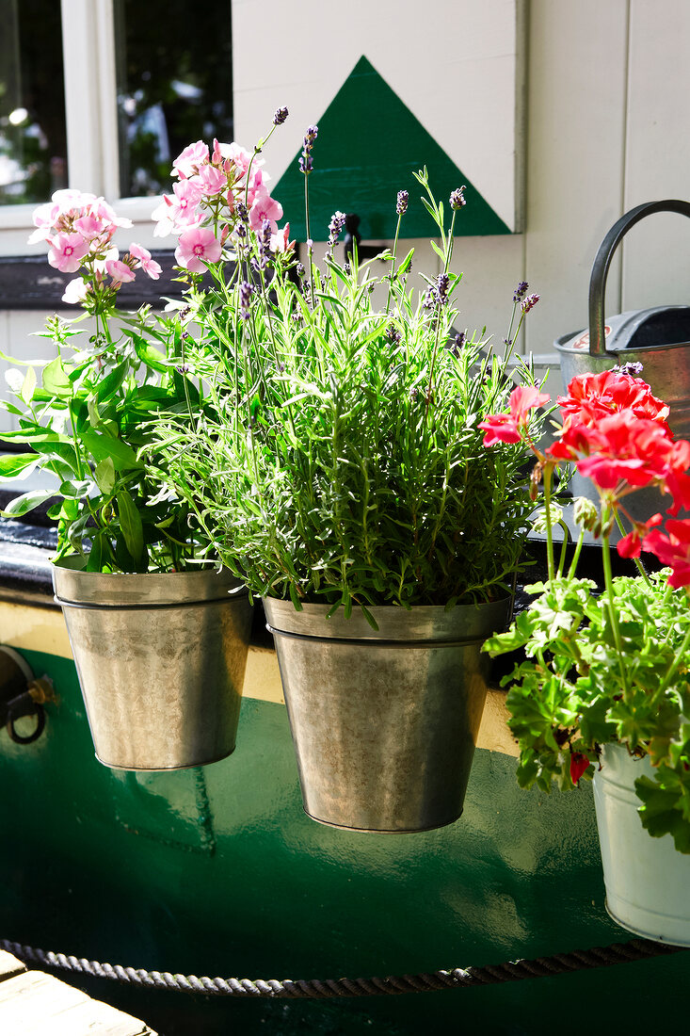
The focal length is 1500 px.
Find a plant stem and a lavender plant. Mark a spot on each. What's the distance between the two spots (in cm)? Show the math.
Plant stem: at (611, 604), depth ≈ 98.2 cm
Lavender plant: at (348, 428), depth ≈ 107.6 cm
Gap across the image ≈ 21.0 cm
Depth gap = 107.6 - 98.2 = 9.4 cm
Distance = √(gap across the image² + depth gap²) = √(21.0² + 9.4²) = 23.0 cm
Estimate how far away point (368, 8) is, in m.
1.713
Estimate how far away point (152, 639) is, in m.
1.229
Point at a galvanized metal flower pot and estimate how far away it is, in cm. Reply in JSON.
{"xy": [384, 708], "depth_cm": 109.9}
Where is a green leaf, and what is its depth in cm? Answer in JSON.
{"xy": [131, 525], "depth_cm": 124.3}
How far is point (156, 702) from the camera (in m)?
1.251
